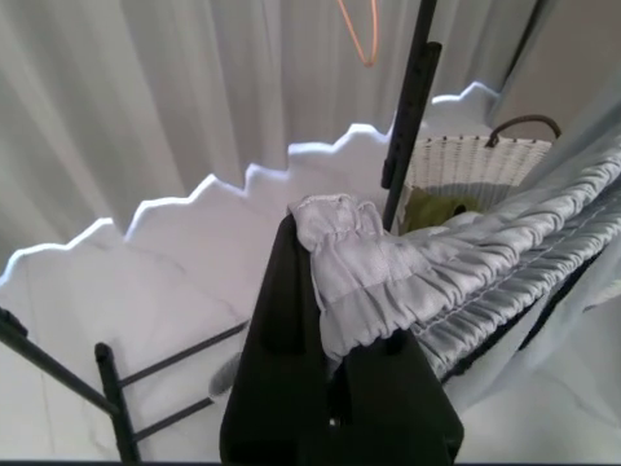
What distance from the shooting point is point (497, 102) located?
5.392ft

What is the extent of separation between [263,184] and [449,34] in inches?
31.78

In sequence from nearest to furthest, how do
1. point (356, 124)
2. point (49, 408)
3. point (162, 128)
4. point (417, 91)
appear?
point (417, 91) < point (49, 408) < point (162, 128) < point (356, 124)

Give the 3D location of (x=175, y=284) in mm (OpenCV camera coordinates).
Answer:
(-404, 153, 1225)

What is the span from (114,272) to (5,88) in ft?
1.877

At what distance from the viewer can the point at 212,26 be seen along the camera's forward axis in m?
1.031

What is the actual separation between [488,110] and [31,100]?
5.260ft

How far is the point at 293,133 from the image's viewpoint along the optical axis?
1.486m

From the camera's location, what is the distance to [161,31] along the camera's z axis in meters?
1.013

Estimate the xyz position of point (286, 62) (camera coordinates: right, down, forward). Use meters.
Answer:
(-0.072, -0.502, 1.234)

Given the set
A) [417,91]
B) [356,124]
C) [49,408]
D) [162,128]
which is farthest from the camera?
[356,124]

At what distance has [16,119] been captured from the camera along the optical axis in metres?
0.974

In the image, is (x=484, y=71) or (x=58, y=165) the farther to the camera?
(x=484, y=71)

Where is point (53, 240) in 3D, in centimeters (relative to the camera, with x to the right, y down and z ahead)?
(-81.7, 2.3, 127.0)

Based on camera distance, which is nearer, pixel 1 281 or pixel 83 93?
pixel 83 93

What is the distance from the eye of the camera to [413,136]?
2.468 feet

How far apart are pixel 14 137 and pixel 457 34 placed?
141.9 cm

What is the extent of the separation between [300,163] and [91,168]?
0.713 meters

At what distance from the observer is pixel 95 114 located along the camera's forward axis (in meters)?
1.074

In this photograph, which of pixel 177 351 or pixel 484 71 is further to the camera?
pixel 484 71

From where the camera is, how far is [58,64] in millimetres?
936

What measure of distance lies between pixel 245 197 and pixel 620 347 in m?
1.150

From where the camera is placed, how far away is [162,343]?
3.655 ft
